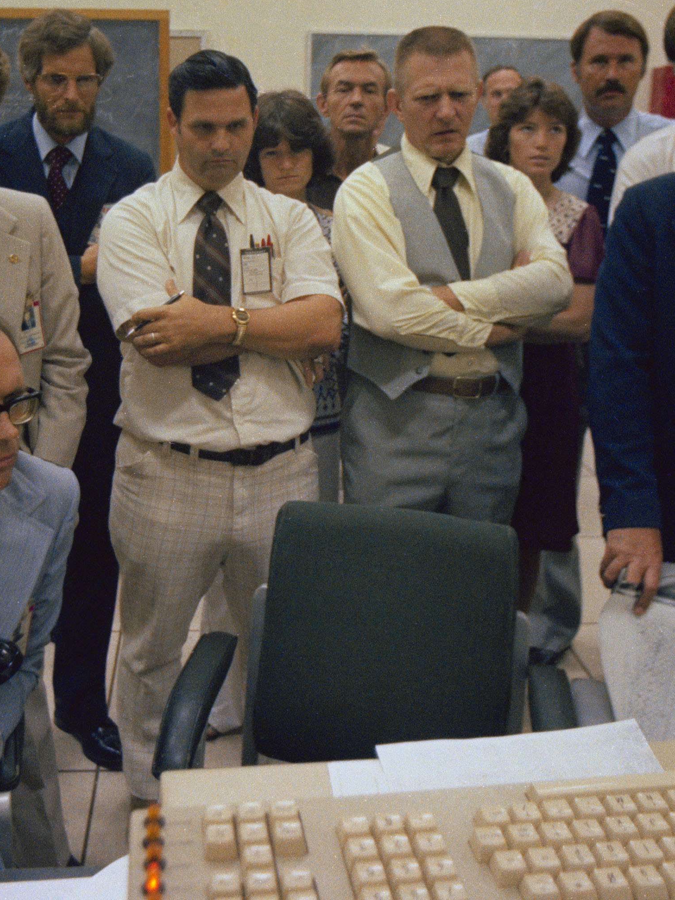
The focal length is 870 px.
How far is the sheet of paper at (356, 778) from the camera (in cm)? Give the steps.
Edges: (329, 779), (384, 774)
True span ~ 6.1 cm
Apparent span = sqrt((384 - 329)**2 + (779 - 774)**2) = 55 px
Distance = focal length * true span / apparent span = 870 * 6.1 / 55 = 96.5 cm
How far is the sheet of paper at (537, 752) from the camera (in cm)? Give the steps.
Edges: (383, 768), (649, 744)
True span ~ 31.2 cm
Apparent span = sqrt((649 - 383)**2 + (768 - 744)**2) = 267 px
Distance = focal length * true span / apparent span = 870 * 31.2 / 267 = 101.7 cm
